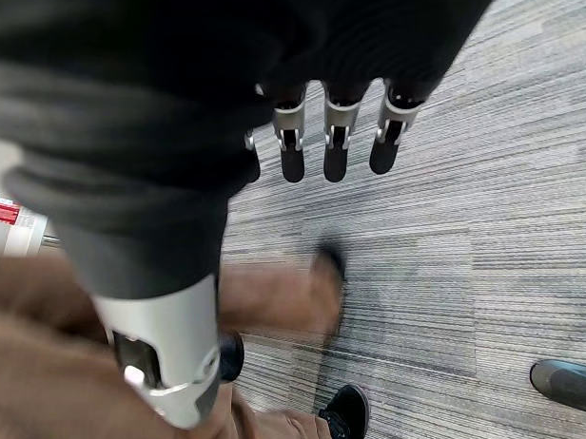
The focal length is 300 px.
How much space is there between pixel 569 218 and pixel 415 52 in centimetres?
59.2

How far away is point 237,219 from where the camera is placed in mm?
980

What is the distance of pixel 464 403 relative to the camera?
19.75 inches

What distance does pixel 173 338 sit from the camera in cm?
7.1

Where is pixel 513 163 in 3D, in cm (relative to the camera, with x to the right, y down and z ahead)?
(39.1, -9.8, 55.6)

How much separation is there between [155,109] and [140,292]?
38 mm

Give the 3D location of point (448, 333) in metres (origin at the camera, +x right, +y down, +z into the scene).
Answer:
(0.280, 0.205, 0.540)

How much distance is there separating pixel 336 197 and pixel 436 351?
1.279ft

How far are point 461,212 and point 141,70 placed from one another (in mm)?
634

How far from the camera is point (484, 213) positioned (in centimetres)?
55.8

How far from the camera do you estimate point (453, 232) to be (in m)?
0.577

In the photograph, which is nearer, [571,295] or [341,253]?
[571,295]

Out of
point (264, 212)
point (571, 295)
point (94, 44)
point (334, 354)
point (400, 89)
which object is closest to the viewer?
point (94, 44)

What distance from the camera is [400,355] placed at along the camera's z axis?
57.1 cm

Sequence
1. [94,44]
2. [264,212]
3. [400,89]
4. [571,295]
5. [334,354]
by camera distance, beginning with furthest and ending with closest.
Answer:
[264,212] → [334,354] → [571,295] → [400,89] → [94,44]

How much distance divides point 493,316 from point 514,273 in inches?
3.20

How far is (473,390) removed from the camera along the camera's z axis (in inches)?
19.72

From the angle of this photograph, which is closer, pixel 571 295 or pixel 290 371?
pixel 571 295

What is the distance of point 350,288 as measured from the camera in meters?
0.663

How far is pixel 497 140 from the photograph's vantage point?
1.901 feet

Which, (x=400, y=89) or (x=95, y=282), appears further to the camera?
(x=400, y=89)

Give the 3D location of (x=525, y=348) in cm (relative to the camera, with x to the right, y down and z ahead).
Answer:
(37.1, 20.6, 48.1)
